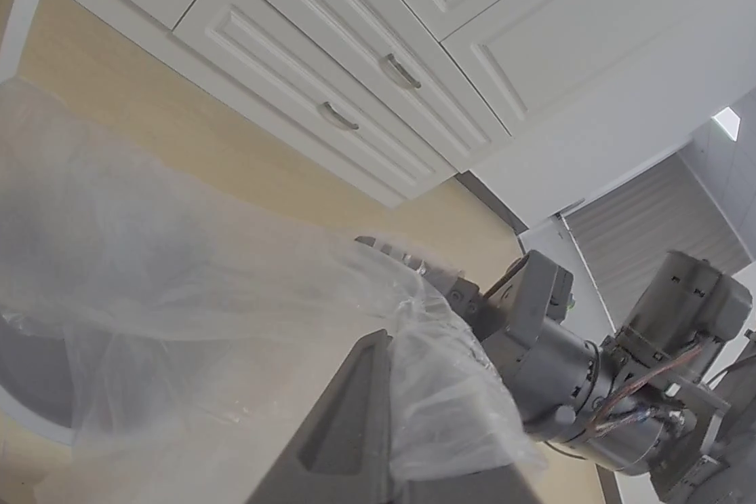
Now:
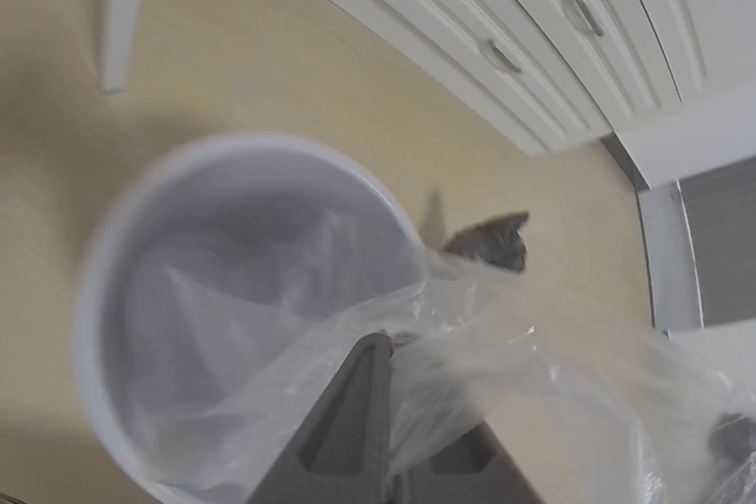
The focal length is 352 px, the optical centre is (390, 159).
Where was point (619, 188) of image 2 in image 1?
[496, 230]
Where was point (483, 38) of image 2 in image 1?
[319, 101]
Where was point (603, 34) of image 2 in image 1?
[421, 85]
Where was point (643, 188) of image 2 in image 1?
[522, 228]
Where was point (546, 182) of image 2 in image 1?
[411, 229]
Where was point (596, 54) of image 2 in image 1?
[420, 104]
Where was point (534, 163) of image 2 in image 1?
[396, 214]
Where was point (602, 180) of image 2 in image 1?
[476, 225]
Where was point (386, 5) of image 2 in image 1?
[233, 79]
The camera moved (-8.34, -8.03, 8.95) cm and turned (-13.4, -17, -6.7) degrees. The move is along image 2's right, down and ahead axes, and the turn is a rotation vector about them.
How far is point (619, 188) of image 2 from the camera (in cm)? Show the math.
Match in image 1: (496, 230)
Lens distortion: too large to triangulate
Depth by eye ≈ 179.9 cm
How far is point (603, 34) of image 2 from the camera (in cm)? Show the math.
Match in image 1: (421, 85)
Lens distortion: too large to triangulate
Depth by eye ≈ 57.3 cm
